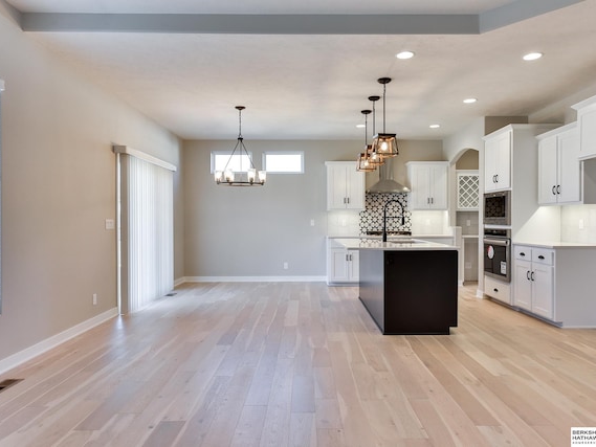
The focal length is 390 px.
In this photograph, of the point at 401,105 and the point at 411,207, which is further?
the point at 411,207

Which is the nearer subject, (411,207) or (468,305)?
(468,305)

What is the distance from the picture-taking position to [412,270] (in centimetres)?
405

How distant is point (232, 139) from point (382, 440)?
6.47m

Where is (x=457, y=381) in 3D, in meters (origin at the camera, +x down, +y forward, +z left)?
(1.17, 2.82, -1.18)

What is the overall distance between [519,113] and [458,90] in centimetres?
164

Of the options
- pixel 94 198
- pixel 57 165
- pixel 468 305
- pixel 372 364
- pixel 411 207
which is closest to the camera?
pixel 372 364

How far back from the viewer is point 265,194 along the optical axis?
7.63 metres

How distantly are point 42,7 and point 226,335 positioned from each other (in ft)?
10.9

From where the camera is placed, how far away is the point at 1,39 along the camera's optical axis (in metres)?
3.14

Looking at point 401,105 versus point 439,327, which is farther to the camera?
point 401,105

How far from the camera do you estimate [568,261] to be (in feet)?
13.8

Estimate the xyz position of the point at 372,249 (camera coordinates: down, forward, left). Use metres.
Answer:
(0.28, 4.05, -0.79)

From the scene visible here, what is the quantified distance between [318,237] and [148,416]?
544 cm

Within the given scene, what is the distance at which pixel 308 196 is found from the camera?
24.9 ft

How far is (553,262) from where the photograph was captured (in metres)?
4.22

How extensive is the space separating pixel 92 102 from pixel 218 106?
153 cm

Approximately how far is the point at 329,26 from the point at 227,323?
3.29 meters

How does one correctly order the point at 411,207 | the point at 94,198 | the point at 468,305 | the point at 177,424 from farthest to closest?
1. the point at 411,207
2. the point at 468,305
3. the point at 94,198
4. the point at 177,424

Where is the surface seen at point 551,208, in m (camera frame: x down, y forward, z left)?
(-0.20, 5.08, -3.41)

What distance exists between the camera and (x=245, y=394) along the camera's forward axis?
8.81 feet

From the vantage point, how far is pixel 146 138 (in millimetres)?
5938

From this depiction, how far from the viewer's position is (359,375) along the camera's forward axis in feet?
9.76
